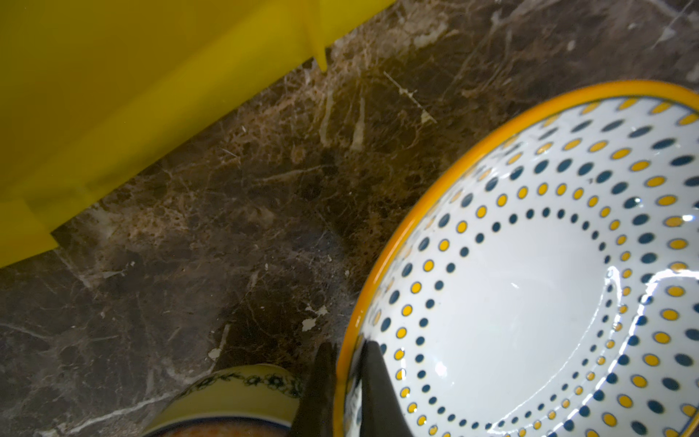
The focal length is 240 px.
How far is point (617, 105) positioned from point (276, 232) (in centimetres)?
14.3

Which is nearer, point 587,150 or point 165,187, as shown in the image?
point 587,150

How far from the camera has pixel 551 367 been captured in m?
0.13

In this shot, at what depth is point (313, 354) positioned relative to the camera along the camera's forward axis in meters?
0.16

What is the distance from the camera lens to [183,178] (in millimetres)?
126

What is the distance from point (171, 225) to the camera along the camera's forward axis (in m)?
0.13

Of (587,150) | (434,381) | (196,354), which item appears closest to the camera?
(587,150)

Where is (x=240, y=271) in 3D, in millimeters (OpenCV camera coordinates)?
(-61, 29, 142)

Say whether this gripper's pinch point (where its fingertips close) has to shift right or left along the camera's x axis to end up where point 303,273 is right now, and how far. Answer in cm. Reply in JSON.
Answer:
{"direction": "left", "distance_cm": 2.4}

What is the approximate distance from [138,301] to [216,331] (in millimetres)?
47

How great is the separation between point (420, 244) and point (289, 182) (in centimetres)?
7.3

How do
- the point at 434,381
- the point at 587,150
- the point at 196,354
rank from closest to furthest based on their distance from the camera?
the point at 587,150 → the point at 434,381 → the point at 196,354

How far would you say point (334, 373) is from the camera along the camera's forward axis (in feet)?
0.26

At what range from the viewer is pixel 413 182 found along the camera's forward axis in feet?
0.43

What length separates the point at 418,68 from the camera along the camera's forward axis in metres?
0.12

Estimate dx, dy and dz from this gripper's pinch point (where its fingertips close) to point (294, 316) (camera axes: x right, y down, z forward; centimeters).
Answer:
(-3.1, 0.6, 5.7)

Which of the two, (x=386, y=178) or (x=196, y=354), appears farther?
(x=196, y=354)

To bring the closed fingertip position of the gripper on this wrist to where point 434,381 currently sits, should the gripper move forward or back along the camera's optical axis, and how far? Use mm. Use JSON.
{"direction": "forward", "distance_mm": 24}

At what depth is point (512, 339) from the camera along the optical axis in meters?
0.12

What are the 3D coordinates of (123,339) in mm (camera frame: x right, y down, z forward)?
(-138, 70, 151)

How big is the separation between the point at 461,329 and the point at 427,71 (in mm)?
115

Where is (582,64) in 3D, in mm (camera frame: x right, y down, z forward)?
(114, -70, 118)

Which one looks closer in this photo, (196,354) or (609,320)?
(609,320)

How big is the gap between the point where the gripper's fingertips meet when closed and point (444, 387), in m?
0.06

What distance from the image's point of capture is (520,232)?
0.11 meters

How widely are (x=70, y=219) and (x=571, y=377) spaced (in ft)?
0.91

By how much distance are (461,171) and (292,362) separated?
0.15 metres
